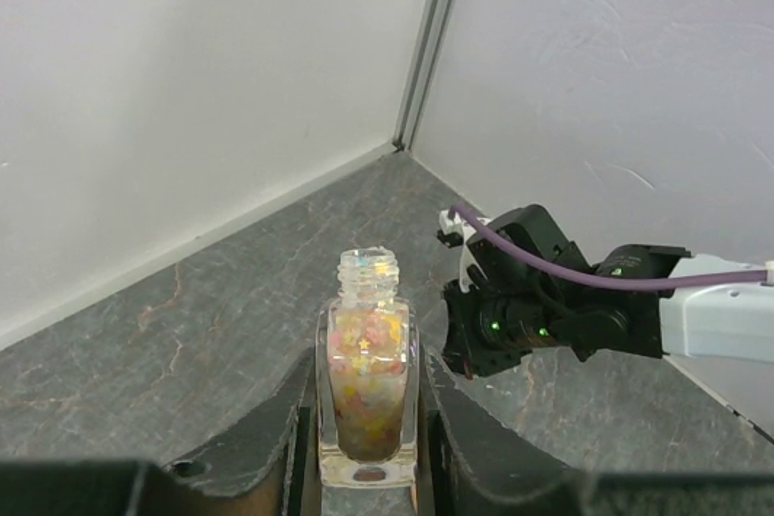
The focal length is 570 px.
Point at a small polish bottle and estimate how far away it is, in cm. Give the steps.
Position in the image: (365, 333)
Edge pixels: (367, 249), (367, 486)
Apparent size = 486 - 249 = 237 px
Physical size: about 4.9 cm
Distance from the camera = focal length * physical size / apparent size = 570 * 4.9 / 237 = 11.8 cm
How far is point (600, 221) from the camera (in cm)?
80.5
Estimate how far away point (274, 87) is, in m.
0.699
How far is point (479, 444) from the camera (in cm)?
9.3
